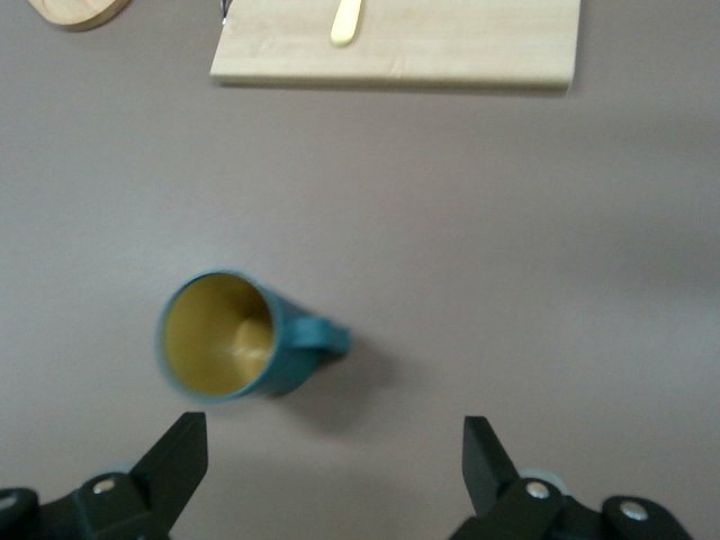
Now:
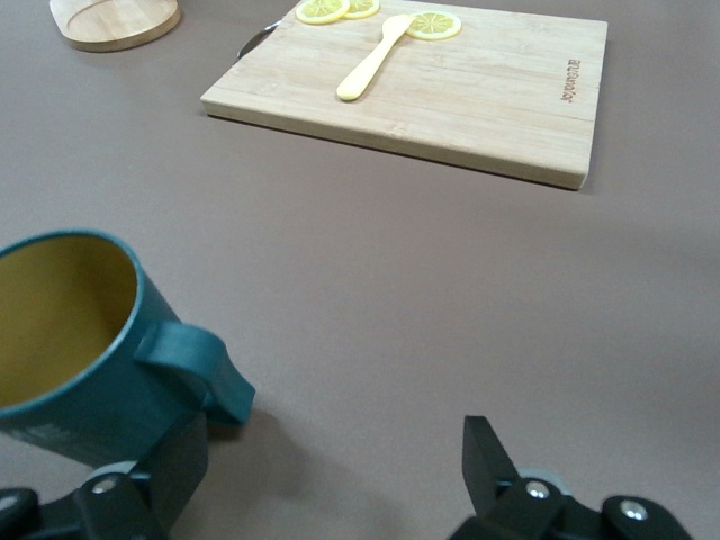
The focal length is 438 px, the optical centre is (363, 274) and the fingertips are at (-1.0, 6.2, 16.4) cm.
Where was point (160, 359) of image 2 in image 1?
[303, 343]
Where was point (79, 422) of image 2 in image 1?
[268, 386]
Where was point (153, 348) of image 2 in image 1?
[295, 337]
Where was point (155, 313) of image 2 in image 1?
[287, 315]
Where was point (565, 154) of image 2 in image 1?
[551, 64]
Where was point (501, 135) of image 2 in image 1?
[491, 54]
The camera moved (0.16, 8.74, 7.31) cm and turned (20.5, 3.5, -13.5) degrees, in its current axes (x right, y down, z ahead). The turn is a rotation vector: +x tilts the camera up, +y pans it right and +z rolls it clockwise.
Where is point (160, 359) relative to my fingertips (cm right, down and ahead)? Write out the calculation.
Same point in image 1: (303, 343)
Lens distortion: small
Without the rotation = (303, 343) rotated by (-20.5, -3.5, 13.5) degrees = (229, 499)
Parallax in y = 499 - 359 = 140 px
Pixels from centre = 499 - 274 = 225 px
Depth = (focal length * move down - pixels from centre * move ahead) / parallax = (438 * 8.74 - 225 * 7.31) / 140 = (3828.12 - 1644.75) / 140 = 2183.37 / 140 = 15.6 cm
Right of the camera = (x - centre x) * depth / focal length = (160 - 363) * 15.6 / 438 = -7.2 cm
Down from the camera = (y - centre y) * depth / focal length = (359 - 274) * 15.6 / 438 = 3.0 cm
From the fingertips = (right, down, depth) - fingertips = (-7.2, 3.0, 15.6) - (-1.0, 6.2, 16.4) = (-6.2, -3.2, -0.8) cm
Is that point where the fingertips would close? no
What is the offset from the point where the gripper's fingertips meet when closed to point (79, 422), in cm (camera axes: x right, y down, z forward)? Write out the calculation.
Same point in image 1: (268, 386)
Lens distortion: small
Without the rotation = (268, 386) rotated by (-20.5, -3.5, 13.5) degrees = (172, 545)
Parallax in y = 545 - 422 = 123 px
Pixels from centre = 545 - 274 = 271 px
Depth = (focal length * move down - pixels from centre * move ahead) / parallax = (438 * 8.74 - 271 * 7.31) / 123 = (3828.12 - 1981.01) / 123 = 1847.11 / 123 = 15.0 cm
Right of the camera: about -9.9 cm
Down from the camera: about 5.1 cm
From the fingertips = (right, down, depth) - fingertips = (-9.9, 5.1, 15.0) - (-1.0, 6.2, 16.4) = (-8.9, -1.1, -1.4) cm
Is that point where the fingertips would close? no
